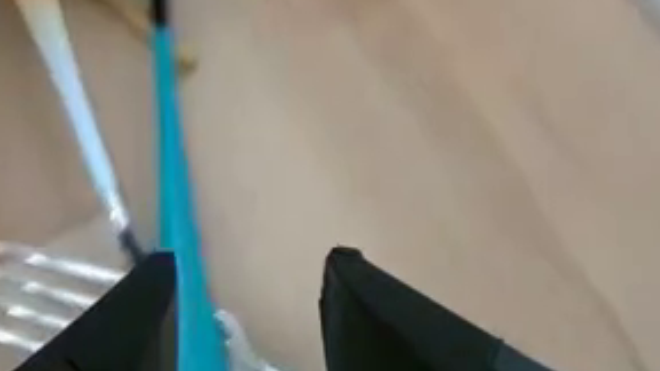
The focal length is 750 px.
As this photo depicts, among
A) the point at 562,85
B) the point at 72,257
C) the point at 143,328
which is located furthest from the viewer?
the point at 562,85

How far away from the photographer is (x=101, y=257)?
0.19m

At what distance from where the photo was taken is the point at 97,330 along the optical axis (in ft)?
0.25

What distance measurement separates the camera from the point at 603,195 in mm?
202

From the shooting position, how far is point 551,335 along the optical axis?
0.632 ft

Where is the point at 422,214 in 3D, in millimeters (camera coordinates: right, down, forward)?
(22, 7, 197)

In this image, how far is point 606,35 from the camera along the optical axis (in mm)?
213

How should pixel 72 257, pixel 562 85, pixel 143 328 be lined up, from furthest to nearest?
pixel 562 85, pixel 72 257, pixel 143 328

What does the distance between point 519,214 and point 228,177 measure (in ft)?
0.24

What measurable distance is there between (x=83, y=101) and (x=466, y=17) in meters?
0.11

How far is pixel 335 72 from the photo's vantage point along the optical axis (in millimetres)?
204

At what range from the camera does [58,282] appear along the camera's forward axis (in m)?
0.18

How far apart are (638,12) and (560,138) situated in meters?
0.04

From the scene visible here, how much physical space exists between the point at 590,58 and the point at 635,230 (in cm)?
4.6

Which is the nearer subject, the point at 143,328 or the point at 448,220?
the point at 143,328

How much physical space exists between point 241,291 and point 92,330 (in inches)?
4.48

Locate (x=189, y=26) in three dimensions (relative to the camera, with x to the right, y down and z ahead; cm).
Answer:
(-4.0, -4.5, 20.4)

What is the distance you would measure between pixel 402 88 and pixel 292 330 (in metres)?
0.07

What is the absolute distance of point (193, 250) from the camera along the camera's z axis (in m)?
0.18

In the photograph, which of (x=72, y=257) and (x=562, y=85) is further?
(x=562, y=85)

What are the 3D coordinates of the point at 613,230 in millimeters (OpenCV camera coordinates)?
(68, 11, 200)

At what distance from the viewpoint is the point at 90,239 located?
0.616 ft
